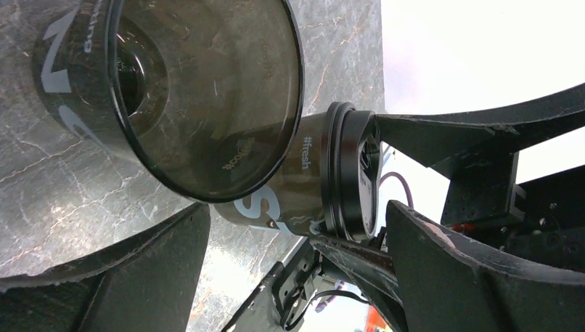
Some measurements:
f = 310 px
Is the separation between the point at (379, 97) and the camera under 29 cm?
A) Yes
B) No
B
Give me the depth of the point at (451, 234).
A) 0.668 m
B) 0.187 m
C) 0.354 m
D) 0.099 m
D
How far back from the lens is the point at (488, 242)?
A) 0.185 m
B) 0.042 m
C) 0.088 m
A
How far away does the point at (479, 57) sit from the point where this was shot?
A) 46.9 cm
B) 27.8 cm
A
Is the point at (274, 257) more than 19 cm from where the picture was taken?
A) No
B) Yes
B
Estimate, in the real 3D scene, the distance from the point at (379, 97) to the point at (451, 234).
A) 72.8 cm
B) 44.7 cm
B
